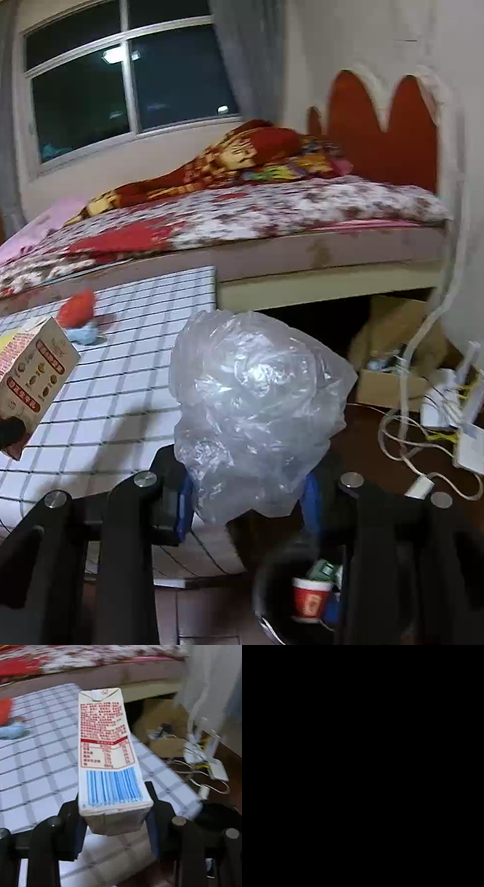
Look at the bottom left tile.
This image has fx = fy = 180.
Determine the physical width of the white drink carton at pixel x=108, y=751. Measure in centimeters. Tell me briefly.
Around 3.4 cm, I'd say.

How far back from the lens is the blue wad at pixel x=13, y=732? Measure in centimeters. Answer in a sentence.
It's roughly 32.5 cm from the lens.

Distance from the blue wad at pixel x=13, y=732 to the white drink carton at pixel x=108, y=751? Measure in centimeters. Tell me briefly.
approx 29.6 cm

